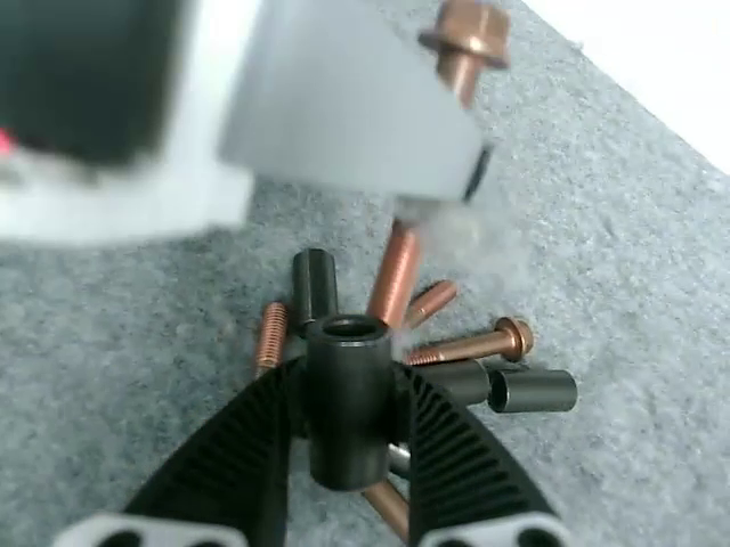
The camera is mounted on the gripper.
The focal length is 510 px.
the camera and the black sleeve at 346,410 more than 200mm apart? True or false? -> false
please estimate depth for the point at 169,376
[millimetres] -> The depth is 175mm.
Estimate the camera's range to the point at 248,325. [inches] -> Roughly 7.7in.
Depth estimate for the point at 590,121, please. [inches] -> 15.2in from the camera.
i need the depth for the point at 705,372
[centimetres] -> Somewhere near 26.4cm.
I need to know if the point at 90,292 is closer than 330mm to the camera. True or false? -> true
